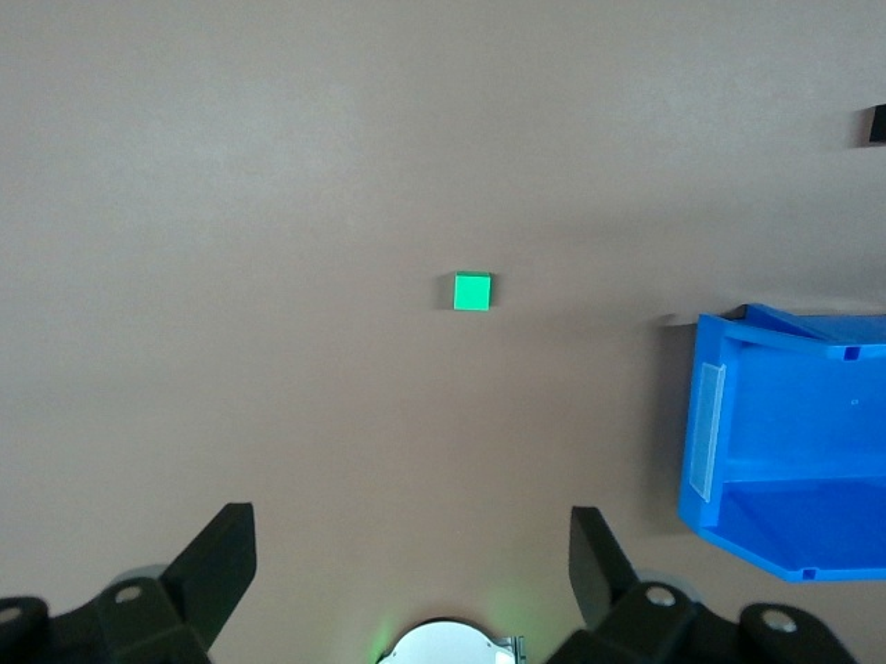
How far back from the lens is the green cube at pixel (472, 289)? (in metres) 0.561 m
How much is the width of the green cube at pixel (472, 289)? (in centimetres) 3.8 cm
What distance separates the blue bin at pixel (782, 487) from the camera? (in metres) 0.644 m
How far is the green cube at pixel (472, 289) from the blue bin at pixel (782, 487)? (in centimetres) 45.3 cm
